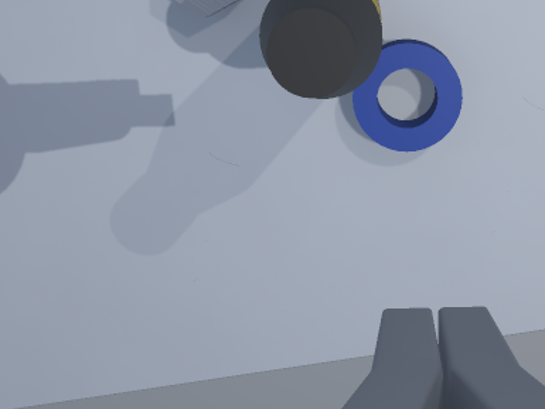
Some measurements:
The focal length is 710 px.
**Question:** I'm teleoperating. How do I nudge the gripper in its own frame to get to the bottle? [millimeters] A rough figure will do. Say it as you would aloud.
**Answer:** twenty-six millimetres left, thirty-five millimetres up and one hundred thirty-eight millimetres forward

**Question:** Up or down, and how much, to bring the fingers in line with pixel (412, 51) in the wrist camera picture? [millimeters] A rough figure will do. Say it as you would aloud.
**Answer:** eleven millimetres up

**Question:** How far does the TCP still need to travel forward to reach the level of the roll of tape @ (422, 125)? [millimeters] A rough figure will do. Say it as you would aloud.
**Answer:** two hundred sixty-seven millimetres

